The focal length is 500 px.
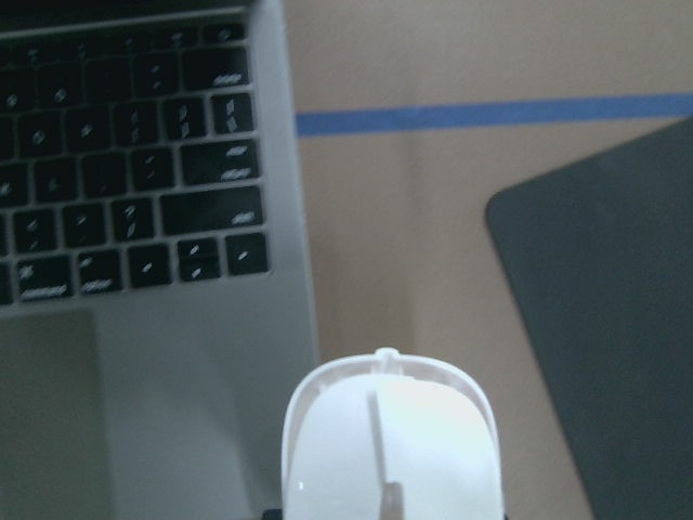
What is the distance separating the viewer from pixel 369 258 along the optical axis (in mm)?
215

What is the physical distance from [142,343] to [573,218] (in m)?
0.188

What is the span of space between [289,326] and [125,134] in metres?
0.104

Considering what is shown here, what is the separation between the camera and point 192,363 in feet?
0.673

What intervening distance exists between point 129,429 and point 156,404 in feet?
0.048

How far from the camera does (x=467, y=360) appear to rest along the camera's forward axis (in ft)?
0.706

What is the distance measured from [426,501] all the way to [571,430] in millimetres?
106

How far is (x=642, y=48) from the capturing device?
0.220 meters

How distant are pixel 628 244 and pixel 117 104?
0.224 metres

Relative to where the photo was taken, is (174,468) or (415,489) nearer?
(415,489)

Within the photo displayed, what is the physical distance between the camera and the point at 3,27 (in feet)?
0.674

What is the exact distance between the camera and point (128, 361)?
0.671 feet

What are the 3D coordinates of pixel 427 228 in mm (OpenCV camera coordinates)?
(35, -15, 216)

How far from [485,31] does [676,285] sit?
13.7cm

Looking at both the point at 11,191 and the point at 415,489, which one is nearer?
the point at 415,489

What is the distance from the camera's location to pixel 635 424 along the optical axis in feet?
0.709

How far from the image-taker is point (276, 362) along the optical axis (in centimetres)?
20.6

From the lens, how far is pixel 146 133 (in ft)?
0.677

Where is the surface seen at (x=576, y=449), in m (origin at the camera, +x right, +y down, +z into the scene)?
(0.099, 0.080, 0.215)

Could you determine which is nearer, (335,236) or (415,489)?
(415,489)

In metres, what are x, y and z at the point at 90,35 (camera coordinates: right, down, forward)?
(-0.106, -0.094, 0.207)
